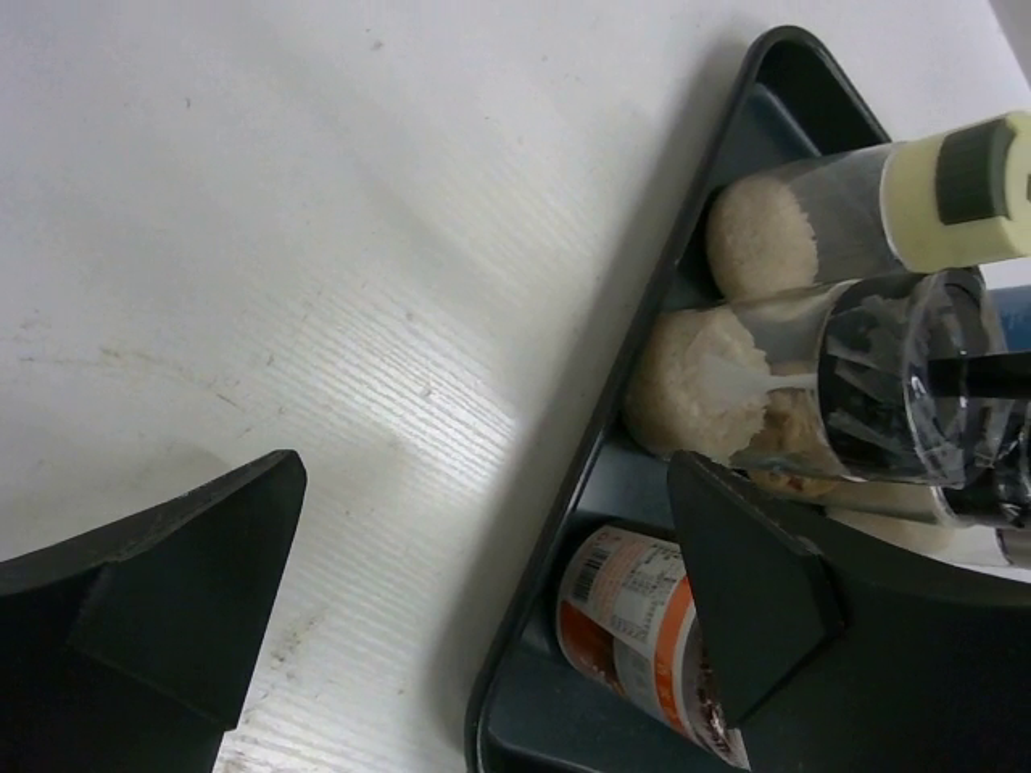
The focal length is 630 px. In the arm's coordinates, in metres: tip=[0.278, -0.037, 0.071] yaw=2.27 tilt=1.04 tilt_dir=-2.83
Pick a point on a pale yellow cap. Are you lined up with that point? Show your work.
Pale yellow cap: at (957, 186)
Spot straight below the gripper: (387, 455)
Offset right in the picture ≈ 0.148 m
Offset up in the picture ≈ 0.082 m
Picture right, in the arm's axes = (cos(yaw), sin(yaw)) = (cos(2.27), sin(2.27)) = (-0.644, 0.765)
Picture up, in the arm's axes = (-sin(yaw), cos(yaw)) = (-0.765, -0.644)
Move = offset right × picture right + offset up × picture up = 0.148 × (-0.644, 0.765) + 0.082 × (-0.765, -0.644) = (-0.158, 0.060) m
New position = tip + move = (0.278, -0.037) + (-0.158, 0.060) = (0.120, 0.023) m
Length of the move = √((-0.158)² + 0.060²) = 0.169 m
Lined up (within 0.02 m)? 0.169 ≥ 0.02, so no
